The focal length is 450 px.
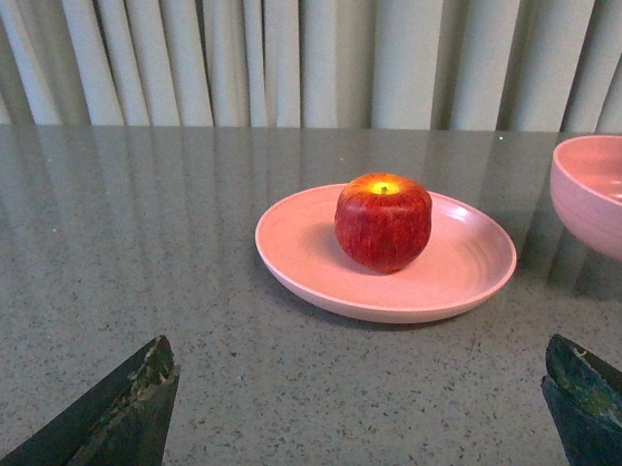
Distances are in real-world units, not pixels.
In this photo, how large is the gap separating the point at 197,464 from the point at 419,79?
0.64m

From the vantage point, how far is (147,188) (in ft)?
1.60

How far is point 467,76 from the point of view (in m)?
0.70

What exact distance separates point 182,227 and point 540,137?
22.60 inches

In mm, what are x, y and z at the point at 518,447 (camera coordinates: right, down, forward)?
(98, 102, 205)

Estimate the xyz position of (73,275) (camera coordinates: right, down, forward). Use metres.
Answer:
(-0.179, 0.032, 0.332)

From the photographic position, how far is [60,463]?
0.06 metres

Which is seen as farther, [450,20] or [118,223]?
[450,20]

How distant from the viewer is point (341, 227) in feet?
1.06

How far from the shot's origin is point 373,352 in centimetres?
26.1

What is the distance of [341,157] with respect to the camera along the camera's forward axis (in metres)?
0.60

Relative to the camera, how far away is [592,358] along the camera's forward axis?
8.7cm

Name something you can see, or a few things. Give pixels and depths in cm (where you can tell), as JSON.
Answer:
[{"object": "bowl", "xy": [613, 197]}, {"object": "plate", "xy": [463, 269], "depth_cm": 33.9}, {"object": "apple", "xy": [381, 223], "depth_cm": 30.3}]

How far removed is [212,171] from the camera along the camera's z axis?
54.2cm

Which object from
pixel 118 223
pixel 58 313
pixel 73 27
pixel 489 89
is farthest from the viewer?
pixel 489 89

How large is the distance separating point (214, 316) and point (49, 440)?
8.96 inches

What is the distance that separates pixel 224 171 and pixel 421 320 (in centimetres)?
34.8

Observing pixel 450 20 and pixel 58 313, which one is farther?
pixel 450 20
